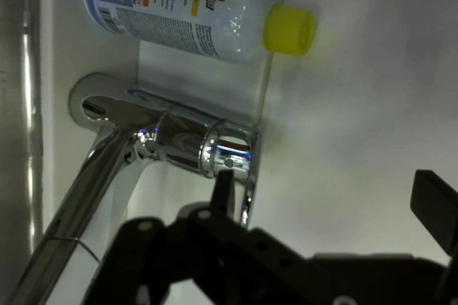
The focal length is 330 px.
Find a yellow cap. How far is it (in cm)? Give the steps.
Pixel: (291, 22)
Edges: (264, 26), (313, 35)
Size in pixels = √((313 - 264)² + (35 - 26)²) = 50 px
Actual size ≈ 3.7 cm
Distance = focal length × actual size / size in pixels = 330 × 3.7 / 50 = 24.4 cm
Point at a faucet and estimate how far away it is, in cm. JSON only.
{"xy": [151, 129], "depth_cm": 27.0}
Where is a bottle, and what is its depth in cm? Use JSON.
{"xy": [220, 20], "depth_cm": 23.4}
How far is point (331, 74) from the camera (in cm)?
29.1
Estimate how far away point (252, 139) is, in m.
0.258
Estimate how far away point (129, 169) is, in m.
0.266
